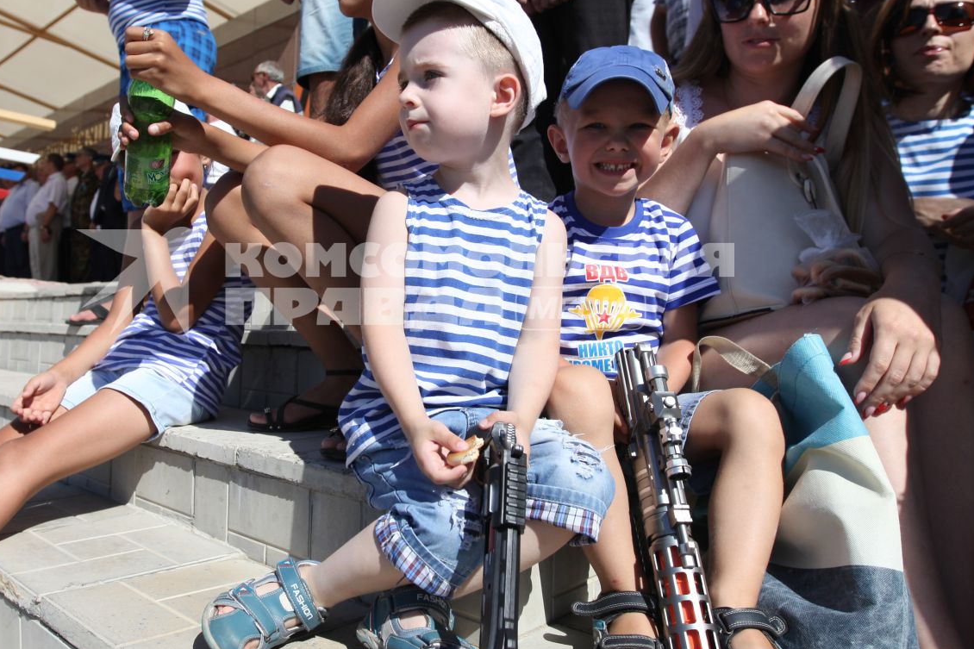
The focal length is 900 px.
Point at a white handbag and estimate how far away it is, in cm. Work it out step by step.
Pixel: (773, 209)
Edge pixels: (707, 325), (846, 60)
Size in pixels = sqrt((846 - 707)**2 + (325 - 60)**2) = 299 px
Real size ~ 36.1 cm
Distance = focal length * real size / size in pixels = 900 * 36.1 / 299 = 108.7 cm
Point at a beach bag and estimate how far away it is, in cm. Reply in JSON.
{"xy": [834, 536], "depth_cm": 84.0}
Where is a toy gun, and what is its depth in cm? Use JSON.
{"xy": [669, 521], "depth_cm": 86.6}
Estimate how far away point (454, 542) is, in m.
0.833
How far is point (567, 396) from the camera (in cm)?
92.7
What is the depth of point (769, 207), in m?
1.083
